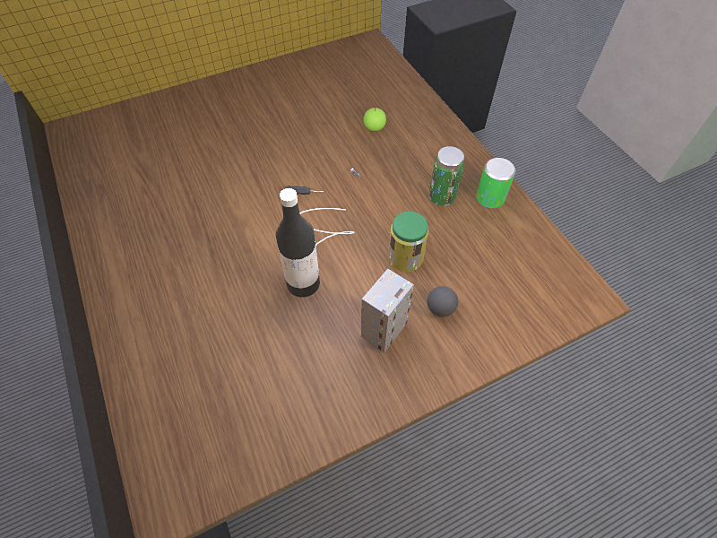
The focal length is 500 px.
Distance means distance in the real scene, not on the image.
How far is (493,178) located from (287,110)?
653mm

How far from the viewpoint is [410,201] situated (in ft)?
4.181

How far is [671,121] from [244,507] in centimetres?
250.4

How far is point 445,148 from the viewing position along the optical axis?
1.173m

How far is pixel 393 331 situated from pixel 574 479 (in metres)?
1.200

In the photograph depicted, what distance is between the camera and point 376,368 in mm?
1026

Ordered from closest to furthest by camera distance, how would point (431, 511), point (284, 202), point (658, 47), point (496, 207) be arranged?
point (284, 202)
point (496, 207)
point (431, 511)
point (658, 47)

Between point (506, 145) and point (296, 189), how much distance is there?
177.9cm

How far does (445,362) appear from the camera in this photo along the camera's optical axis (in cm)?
103.4

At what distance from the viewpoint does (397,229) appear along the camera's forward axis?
1.063 m

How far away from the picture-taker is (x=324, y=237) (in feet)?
3.972

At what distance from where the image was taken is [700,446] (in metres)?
1.831

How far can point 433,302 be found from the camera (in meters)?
1.052

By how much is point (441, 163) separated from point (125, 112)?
37.53 inches

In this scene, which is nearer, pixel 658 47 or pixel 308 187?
pixel 308 187

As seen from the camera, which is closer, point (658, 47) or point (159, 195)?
point (159, 195)

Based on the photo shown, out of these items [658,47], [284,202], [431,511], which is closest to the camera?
[284,202]

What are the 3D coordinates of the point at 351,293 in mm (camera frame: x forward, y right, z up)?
(1124, -15, -56)

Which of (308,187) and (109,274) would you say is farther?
(308,187)

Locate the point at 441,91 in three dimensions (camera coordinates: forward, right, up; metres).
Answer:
(2.373, 0.396, 0.850)

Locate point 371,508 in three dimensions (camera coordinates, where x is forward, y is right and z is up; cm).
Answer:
(171.4, 4.5, -82.7)

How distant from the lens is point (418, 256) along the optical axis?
111.0cm

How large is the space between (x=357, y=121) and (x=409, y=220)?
49.8 cm
